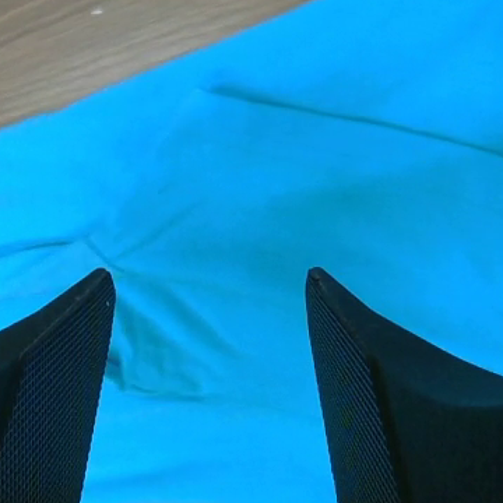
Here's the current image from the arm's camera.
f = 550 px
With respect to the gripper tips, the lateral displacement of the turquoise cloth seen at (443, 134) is 8.9 centimetres right.
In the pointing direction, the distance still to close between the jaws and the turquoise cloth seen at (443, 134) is 7.4 centimetres.
